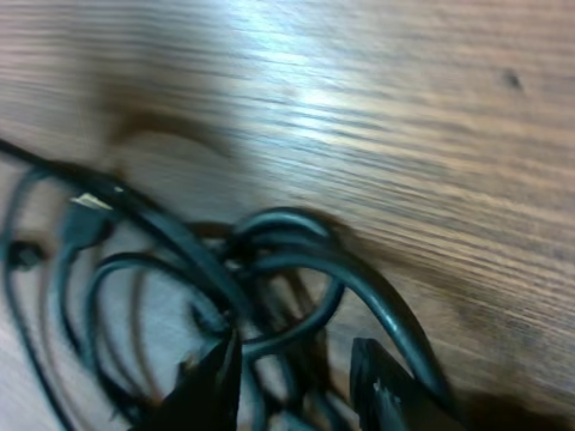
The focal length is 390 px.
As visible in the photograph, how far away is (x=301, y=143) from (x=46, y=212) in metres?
0.139

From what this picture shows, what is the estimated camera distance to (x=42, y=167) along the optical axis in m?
0.182

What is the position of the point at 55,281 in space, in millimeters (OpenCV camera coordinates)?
(-112, 32, 190)

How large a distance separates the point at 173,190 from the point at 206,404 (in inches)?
3.83

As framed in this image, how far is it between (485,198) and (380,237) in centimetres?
3.0

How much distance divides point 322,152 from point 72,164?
0.119 m

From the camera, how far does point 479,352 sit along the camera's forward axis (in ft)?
0.346

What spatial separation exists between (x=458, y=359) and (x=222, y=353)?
0.069 m

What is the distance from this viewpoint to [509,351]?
10.2cm

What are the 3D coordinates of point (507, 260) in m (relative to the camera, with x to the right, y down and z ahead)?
(0.057, 0.012, 0.098)

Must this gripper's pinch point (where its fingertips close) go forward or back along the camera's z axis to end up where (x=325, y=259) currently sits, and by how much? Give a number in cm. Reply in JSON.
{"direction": "forward", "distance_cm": 1.8}

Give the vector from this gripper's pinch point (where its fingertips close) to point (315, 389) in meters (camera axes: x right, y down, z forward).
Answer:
(0.006, 0.024, 0.036)

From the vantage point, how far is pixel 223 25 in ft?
0.414

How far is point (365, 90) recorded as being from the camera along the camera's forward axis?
0.355 feet

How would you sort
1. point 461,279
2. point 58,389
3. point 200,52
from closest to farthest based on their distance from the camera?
point 461,279
point 200,52
point 58,389

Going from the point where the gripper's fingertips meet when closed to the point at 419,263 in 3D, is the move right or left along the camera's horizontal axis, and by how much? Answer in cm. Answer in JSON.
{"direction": "right", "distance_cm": 3.4}

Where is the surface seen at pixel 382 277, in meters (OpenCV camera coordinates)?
(0.028, 0.018, 0.114)

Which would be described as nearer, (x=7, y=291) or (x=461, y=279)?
(x=461, y=279)

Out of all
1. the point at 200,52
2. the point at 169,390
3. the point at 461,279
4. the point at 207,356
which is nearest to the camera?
the point at 207,356

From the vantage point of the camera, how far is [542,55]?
0.088m

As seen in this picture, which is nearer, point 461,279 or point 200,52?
point 461,279

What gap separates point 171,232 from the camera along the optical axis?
14.3cm

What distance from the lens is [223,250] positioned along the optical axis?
0.444 ft

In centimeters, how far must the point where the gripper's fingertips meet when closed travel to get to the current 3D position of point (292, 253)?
3.4

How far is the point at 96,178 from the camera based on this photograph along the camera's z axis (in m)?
0.167

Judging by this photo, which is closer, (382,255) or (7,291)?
(382,255)

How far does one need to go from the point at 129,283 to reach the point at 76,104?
0.079 metres
